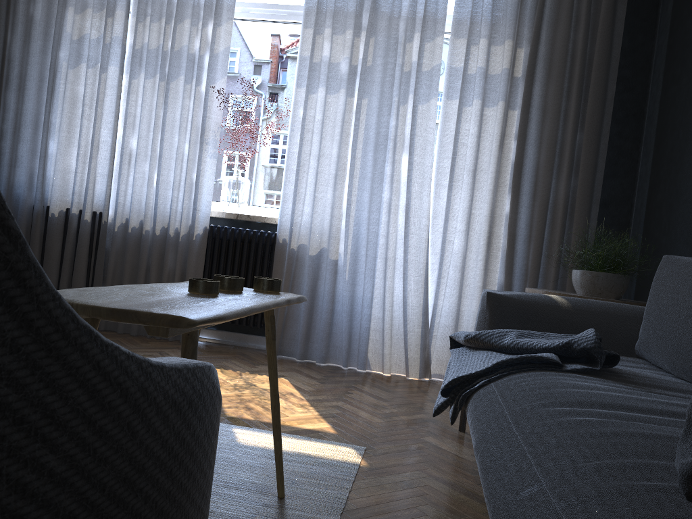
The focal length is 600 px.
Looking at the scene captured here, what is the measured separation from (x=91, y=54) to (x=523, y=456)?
148 inches

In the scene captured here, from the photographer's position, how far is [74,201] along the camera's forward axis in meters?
3.81

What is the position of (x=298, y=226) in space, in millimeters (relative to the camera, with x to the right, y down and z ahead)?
(-283, -256, 3560)

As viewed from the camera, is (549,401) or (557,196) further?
(557,196)

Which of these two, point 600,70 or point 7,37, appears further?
point 7,37

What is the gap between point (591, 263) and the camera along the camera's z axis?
107 inches

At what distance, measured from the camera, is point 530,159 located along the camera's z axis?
3386 millimetres

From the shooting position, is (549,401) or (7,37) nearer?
(549,401)

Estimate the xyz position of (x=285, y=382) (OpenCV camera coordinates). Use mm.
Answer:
(-299, 558, 2958)

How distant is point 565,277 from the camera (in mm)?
3395

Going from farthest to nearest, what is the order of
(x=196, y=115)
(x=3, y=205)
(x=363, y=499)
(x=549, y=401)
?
1. (x=196, y=115)
2. (x=363, y=499)
3. (x=549, y=401)
4. (x=3, y=205)

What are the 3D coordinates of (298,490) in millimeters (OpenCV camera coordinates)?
(-131, 608, 1643)

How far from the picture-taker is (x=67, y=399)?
30 cm

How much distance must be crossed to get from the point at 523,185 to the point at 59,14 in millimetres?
3071

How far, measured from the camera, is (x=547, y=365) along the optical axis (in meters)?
1.63

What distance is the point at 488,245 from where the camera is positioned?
3.42 m

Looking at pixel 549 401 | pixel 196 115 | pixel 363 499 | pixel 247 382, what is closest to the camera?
pixel 549 401

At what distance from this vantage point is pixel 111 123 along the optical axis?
150 inches

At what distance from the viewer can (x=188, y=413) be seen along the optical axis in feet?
1.33

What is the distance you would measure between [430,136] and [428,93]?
25 centimetres

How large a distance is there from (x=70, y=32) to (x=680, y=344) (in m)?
3.88

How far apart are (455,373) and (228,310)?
1010 millimetres

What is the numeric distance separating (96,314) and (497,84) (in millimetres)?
3008
